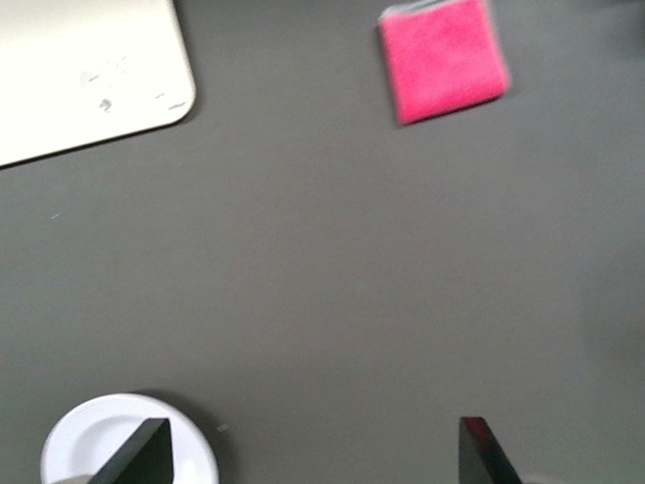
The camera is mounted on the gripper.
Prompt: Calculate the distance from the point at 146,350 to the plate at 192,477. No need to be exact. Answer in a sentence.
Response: The real-world distance between the point at 146,350 and the plate at 192,477 is approximately 171 millimeters.

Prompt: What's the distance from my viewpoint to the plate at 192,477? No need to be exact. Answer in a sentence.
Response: The distance from the camera to the plate at 192,477 is 610 millimeters.

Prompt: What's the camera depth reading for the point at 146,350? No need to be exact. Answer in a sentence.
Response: In camera coordinates, the point at 146,350 has a depth of 621 millimeters.

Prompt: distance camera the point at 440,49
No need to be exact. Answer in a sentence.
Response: The distance from the camera to the point at 440,49 is 534 millimeters.

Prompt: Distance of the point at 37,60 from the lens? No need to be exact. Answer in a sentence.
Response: The camera is separated from the point at 37,60 by 582 millimeters.

